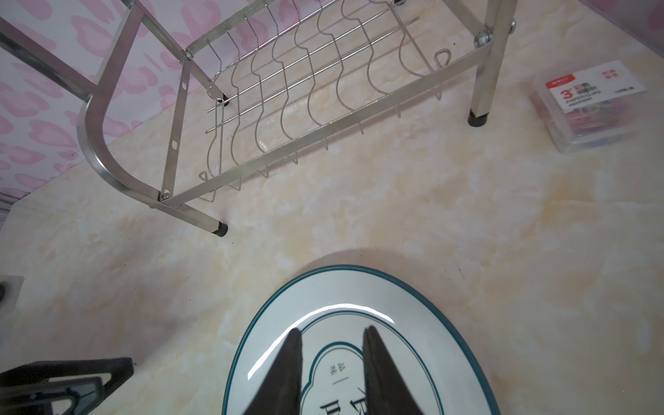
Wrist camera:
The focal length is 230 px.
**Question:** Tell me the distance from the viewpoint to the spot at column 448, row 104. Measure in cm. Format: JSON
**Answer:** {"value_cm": 24.5}

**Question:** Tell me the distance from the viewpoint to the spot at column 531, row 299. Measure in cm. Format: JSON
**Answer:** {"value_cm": 16.4}

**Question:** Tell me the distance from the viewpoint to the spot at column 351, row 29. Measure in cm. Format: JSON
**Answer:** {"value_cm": 34.7}

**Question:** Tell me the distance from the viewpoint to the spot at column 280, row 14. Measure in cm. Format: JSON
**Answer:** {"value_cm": 42.3}

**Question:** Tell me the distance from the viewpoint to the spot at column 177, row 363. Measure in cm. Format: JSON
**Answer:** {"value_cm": 24.8}

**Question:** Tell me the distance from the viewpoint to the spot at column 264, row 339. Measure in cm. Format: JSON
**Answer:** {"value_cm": 20.7}

